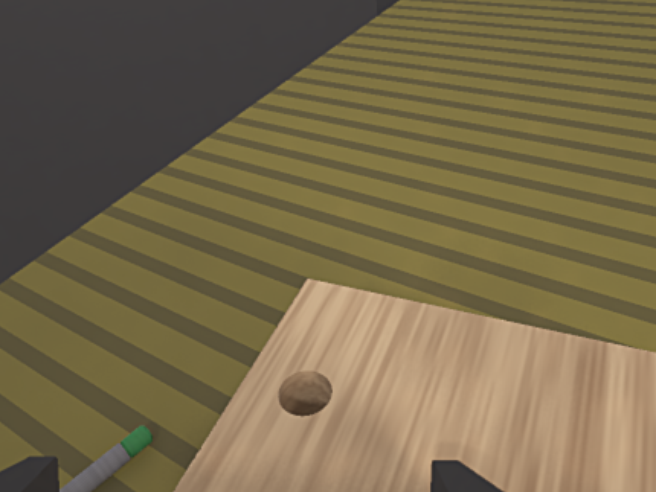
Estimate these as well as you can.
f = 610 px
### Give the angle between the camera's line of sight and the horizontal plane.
about 39 degrees

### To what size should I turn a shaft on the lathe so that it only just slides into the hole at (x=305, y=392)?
about 1.2 cm

